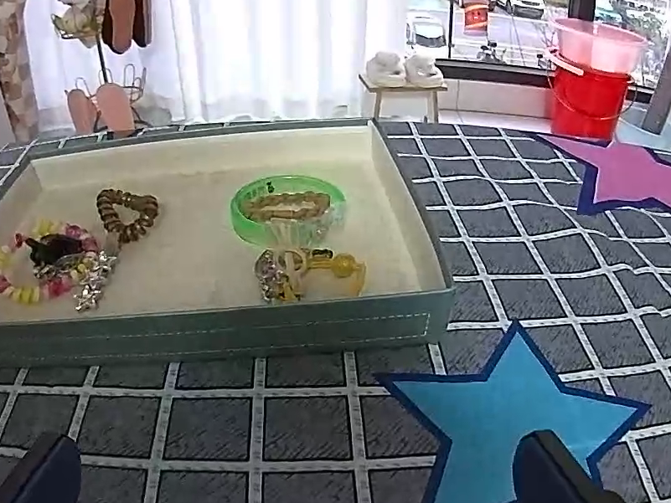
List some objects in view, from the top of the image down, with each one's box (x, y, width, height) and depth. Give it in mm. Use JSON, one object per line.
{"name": "red bucket", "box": [551, 56, 80, 85], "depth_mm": 1537}
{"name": "brown beaded bracelet", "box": [96, 188, 64, 56], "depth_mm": 316}
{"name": "brown beaded bracelet", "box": [240, 192, 92, 31], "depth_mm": 321}
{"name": "yellow bracelet", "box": [307, 252, 60, 45], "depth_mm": 284}

